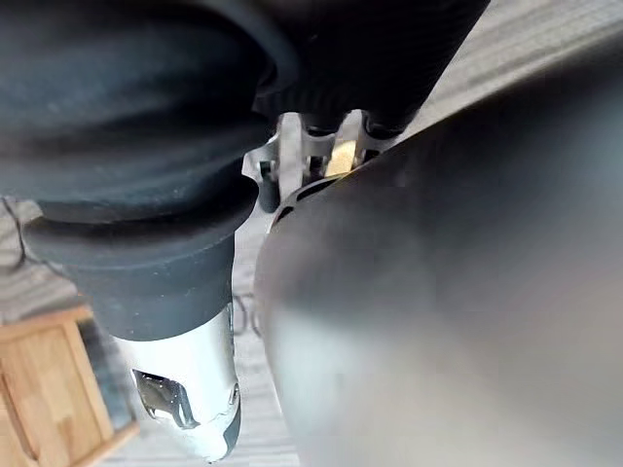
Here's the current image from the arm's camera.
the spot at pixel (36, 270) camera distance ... 92.3 cm
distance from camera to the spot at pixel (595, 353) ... 4.0 cm
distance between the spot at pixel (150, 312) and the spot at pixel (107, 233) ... 1.9 cm
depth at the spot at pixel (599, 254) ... 4.0 cm
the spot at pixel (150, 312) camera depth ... 6.1 cm
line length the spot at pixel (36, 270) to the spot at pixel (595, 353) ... 124.8 cm
